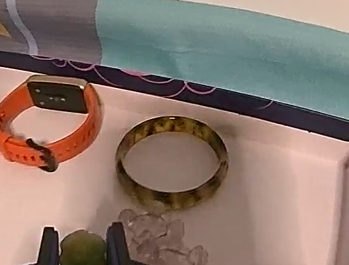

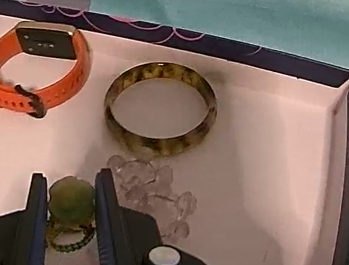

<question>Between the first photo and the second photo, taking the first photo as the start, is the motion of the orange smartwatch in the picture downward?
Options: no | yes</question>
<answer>no</answer>
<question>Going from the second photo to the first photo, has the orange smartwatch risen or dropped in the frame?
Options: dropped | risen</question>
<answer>dropped</answer>
